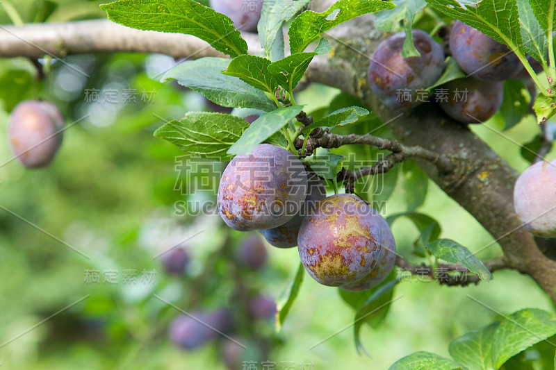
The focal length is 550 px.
sensor-to-plum at <340, 240> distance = 0.255 m
closer to camera (the spot at <506, 56> vs the spot at <551, 19>) = the spot at <551, 19>
the green leaf at <219, 83> camera distance = 0.268 m
Distance (the green leaf at <219, 83>, the spot at <551, 19>) = 0.161 m
camera depth of the cluster of plums at <306, 219> = 0.270 m
the spot at <481, 171> distance to camera = 0.338 m
the spot at <503, 230> distance from viewpoint = 0.333 m
